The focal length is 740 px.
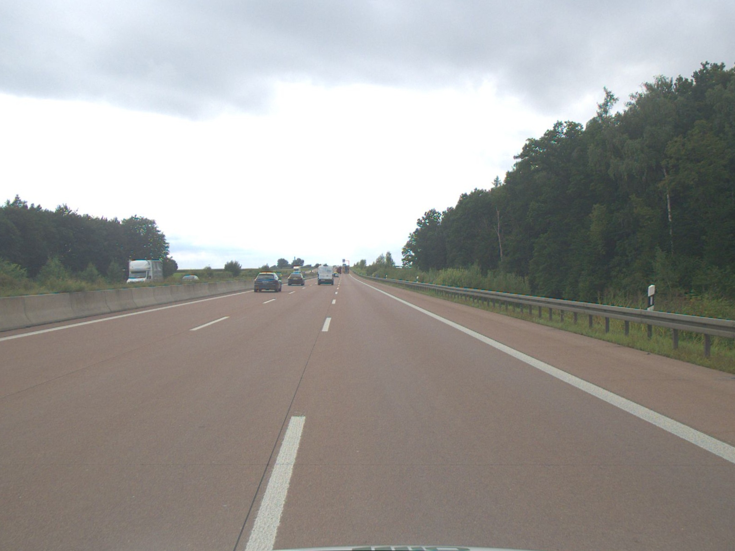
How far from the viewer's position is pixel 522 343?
54.4ft

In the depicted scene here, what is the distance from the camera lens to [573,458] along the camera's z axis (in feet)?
20.5

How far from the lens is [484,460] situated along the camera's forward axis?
20.1ft

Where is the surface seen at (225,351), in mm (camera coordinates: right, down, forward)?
(-2755, 1414, 14388)

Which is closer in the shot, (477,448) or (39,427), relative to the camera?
(477,448)

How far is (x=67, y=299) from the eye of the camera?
2366 cm

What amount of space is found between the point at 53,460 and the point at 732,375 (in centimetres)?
980

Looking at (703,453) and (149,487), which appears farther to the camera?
(703,453)

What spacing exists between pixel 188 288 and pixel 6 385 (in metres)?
32.5

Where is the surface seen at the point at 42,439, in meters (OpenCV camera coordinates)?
(-2.96, 1.43, 6.80)

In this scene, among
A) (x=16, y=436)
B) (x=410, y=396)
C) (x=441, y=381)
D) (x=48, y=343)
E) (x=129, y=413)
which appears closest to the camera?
(x=16, y=436)

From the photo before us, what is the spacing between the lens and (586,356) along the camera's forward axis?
1410 centimetres

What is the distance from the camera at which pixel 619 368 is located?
1222cm

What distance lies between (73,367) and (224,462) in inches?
273

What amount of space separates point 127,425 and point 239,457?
1.86 metres

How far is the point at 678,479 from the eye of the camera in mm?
5530

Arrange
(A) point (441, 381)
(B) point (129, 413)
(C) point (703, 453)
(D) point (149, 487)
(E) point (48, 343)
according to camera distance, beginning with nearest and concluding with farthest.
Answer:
(D) point (149, 487)
(C) point (703, 453)
(B) point (129, 413)
(A) point (441, 381)
(E) point (48, 343)

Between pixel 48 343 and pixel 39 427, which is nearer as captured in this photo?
pixel 39 427

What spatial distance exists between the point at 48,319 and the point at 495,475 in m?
19.0

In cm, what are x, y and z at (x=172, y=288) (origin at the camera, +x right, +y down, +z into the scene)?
(-1001, 64, 3821)

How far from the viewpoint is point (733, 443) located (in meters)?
6.82

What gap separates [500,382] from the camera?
10.6 m

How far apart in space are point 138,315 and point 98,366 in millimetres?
14639
